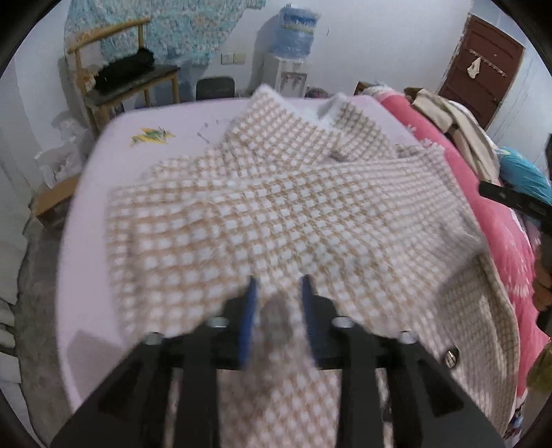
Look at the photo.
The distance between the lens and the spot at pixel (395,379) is 5.3 centimeters.
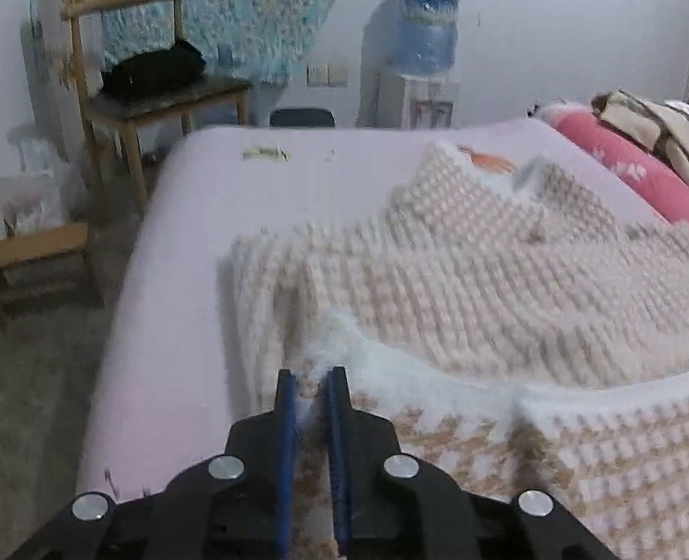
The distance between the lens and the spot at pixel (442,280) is 27.7 centimeters.
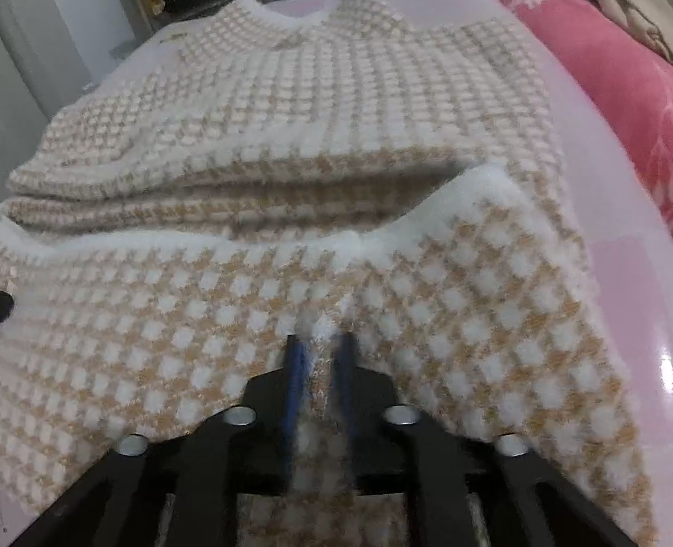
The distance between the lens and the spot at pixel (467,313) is 10.8 centimeters.
